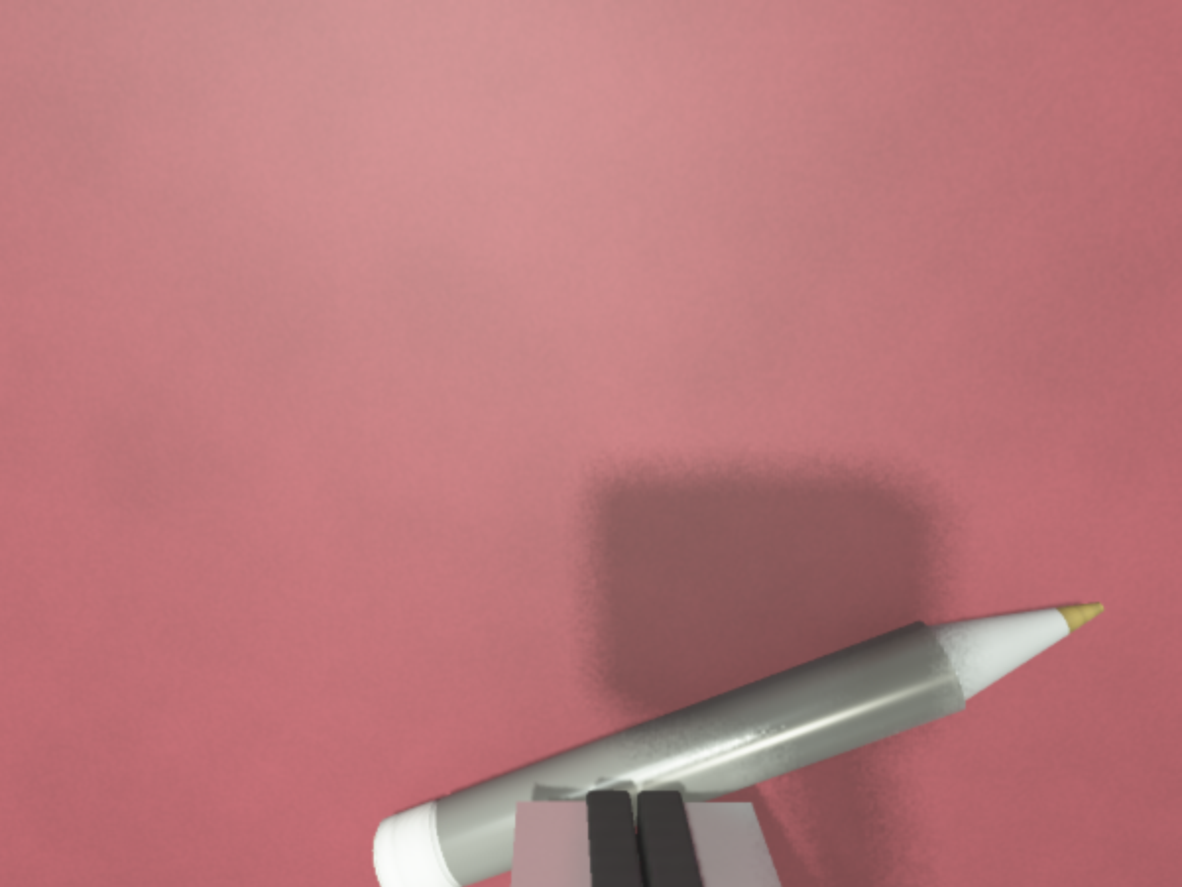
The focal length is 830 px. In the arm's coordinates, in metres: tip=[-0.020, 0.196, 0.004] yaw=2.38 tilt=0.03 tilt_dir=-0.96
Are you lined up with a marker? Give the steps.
Marker: pixel (722, 740)
Going straight down, the gripper lands at: (626, 823)
Offset right in the image: about 0.011 m
Offset up in the image: about 0.016 m
Image right, in the arm's axes = (cos(yaw), sin(yaw)) = (cos(2.38), sin(2.38)) = (-0.724, 0.690)
Image up, in the arm's axes = (-sin(yaw), cos(yaw)) = (-0.690, -0.724)
Move = offset right * image right + offset up * image up = 0.011 * (-0.724, 0.690) + 0.016 * (-0.690, -0.724) = (-0.019, -0.004) m
New position = tip + move = (-0.020, 0.196) + (-0.019, -0.004) = (-0.039, 0.192) m
Length of the move = sqrt((-0.019)^2 + (-0.004)^2) = 0.019 m
Lined up (within 0.02 m)? 0.019 < 0.02, so yes
